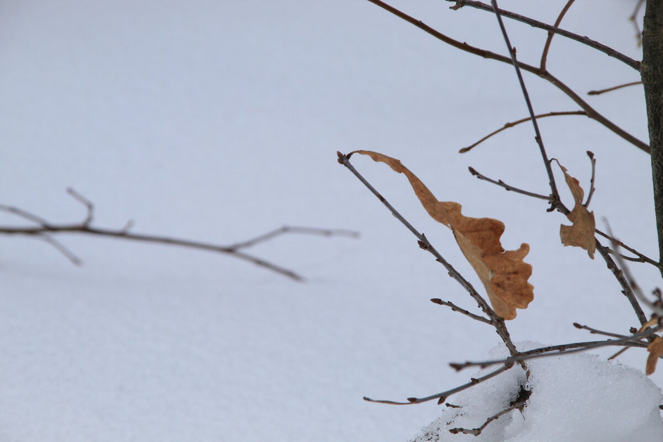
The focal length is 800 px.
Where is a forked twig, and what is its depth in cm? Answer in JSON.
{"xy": [599, 248], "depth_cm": 33.5}
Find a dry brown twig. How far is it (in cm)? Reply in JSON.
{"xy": [612, 88], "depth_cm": 39.8}
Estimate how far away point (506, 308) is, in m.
0.325
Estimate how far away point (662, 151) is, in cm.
33.0
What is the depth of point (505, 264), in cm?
32.3
